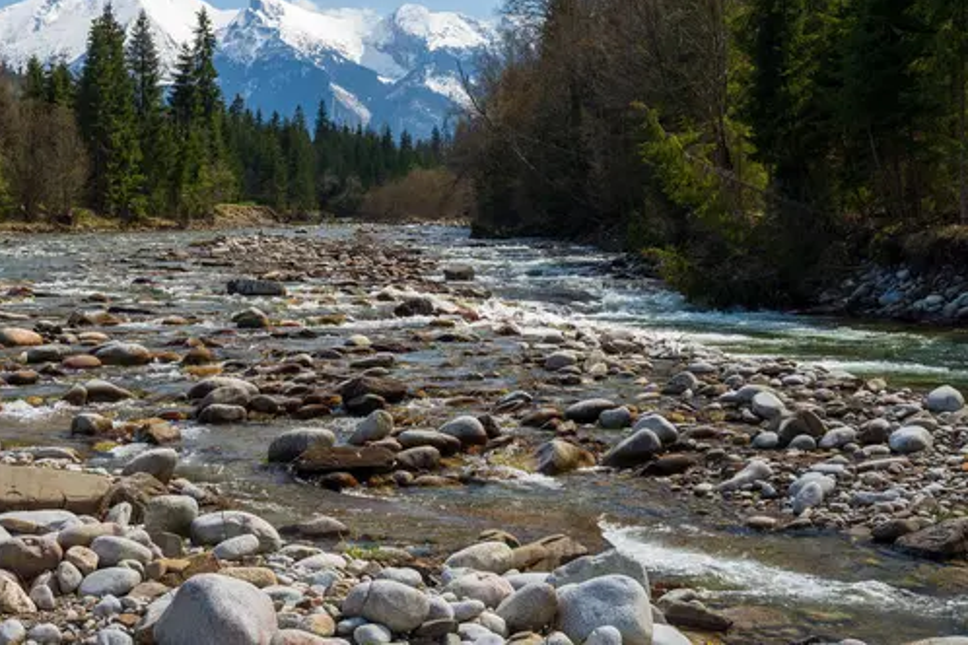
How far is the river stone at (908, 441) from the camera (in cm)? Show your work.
Endpoints: (888, 443), (933, 435)
Actual size ≈ 31.5 cm
Apparent size = √((933 − 888)² + (443 − 435)²) = 46 px
Focal length ≈ 980 px
Depth = focal length × actual size / apparent size = 980 × 31.5 / 46 = 671.1 cm
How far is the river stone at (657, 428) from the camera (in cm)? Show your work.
Endpoints: (636, 420), (678, 439)
Actual size ≈ 33.7 cm
Apparent size = √((678 − 636)² + (439 − 420)²) = 46 px
Depth = focal length × actual size / apparent size = 980 × 33.7 / 46 = 718.0 cm
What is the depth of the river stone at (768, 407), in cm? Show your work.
Endpoints: (750, 406), (786, 406)
Actual size ≈ 29.1 cm
Apparent size = 786 − 750 = 36 px
Depth = focal length × actual size / apparent size = 980 × 29.1 / 36 = 792.2 cm
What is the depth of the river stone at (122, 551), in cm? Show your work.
Endpoints: (94, 551), (149, 548)
Actual size ≈ 24.7 cm
Apparent size = √((149 − 94)² + (551 − 548)²) = 55 px
Depth = focal length × actual size / apparent size = 980 × 24.7 / 55 = 440.1 cm
